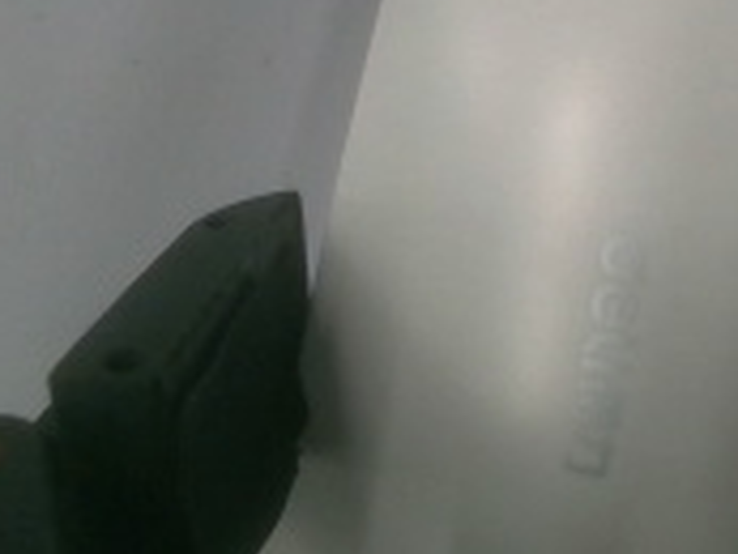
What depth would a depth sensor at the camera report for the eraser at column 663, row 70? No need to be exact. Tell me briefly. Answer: I'd estimate 0.08 m.
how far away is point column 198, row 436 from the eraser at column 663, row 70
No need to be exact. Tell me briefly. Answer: Close to 0.05 m.
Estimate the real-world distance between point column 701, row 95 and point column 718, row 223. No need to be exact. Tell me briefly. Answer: Around 0.01 m, point to point.
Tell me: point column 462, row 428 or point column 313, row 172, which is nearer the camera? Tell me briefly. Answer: Point column 462, row 428, by the look of it.
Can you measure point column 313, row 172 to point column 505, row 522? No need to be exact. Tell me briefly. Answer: Roughly 0.07 m.
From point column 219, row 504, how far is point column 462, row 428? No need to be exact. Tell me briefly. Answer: Roughly 0.02 m.
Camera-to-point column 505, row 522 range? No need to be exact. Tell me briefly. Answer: I'd estimate 0.08 m.
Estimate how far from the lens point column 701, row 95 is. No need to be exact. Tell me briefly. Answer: The depth is 0.08 m.
